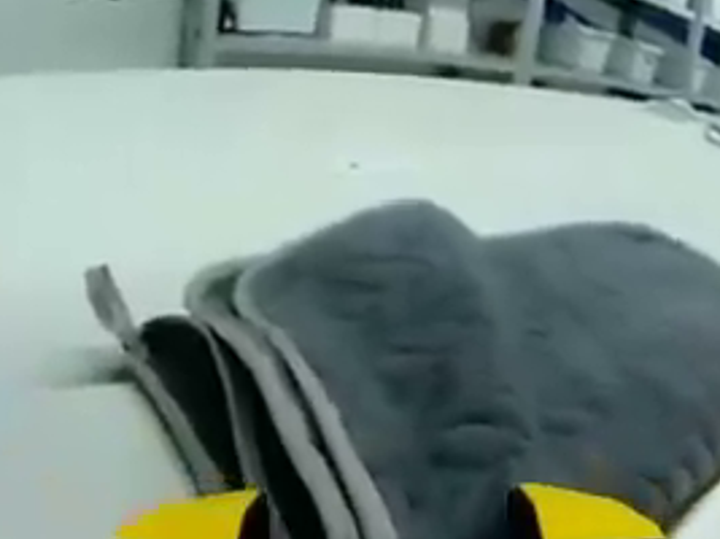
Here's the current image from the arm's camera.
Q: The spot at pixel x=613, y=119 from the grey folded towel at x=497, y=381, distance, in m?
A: My estimate is 0.994m.
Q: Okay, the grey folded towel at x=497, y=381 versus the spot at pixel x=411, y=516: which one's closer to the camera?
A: the spot at pixel x=411, y=516
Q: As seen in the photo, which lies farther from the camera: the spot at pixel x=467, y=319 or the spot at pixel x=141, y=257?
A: The spot at pixel x=141, y=257 is the farther one.
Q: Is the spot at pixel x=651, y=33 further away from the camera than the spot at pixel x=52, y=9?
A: Yes.
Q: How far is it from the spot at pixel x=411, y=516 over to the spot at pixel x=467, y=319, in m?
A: Around 0.092m, point to point.
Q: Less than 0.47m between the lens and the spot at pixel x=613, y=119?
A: No.
